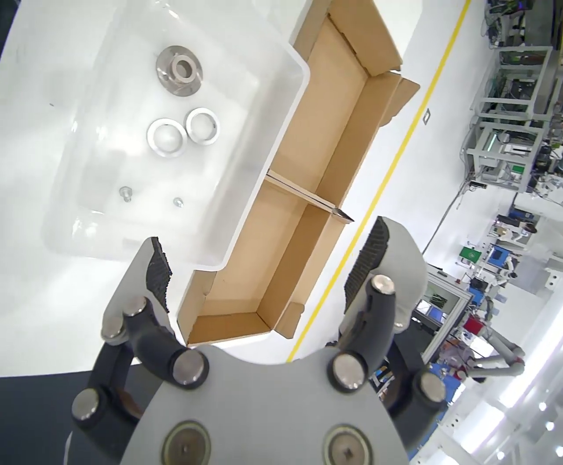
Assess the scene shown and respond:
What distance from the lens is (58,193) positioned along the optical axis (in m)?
0.190

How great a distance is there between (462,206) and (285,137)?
495.5cm

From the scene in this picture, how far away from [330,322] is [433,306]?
1.322 metres

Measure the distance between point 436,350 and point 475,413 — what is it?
491.9 cm

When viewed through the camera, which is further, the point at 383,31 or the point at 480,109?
the point at 480,109

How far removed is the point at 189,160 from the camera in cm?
31.6

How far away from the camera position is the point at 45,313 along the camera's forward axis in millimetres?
286

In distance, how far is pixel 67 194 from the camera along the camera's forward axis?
25.3cm

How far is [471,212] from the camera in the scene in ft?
14.133

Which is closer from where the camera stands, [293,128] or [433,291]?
[293,128]

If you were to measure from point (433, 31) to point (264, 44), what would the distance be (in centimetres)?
234.5

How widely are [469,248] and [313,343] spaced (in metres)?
5.238

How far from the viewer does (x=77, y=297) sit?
302mm

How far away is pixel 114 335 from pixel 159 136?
28.0cm

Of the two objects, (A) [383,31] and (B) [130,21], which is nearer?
(B) [130,21]

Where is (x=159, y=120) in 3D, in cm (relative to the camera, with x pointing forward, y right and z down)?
(26.9, -14.2, -13.5)

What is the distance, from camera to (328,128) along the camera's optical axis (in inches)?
17.45

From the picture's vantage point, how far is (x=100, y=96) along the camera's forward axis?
0.235 metres

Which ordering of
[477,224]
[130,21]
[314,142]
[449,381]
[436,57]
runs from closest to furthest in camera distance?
[130,21] → [314,142] → [436,57] → [449,381] → [477,224]

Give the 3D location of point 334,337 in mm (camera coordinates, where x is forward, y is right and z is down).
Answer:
(2733, 837, 1474)

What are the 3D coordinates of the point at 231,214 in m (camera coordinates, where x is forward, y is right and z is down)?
(0.321, -0.059, -0.016)

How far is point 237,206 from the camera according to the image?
0.311 meters

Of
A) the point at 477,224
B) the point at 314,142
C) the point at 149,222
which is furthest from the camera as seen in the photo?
the point at 477,224
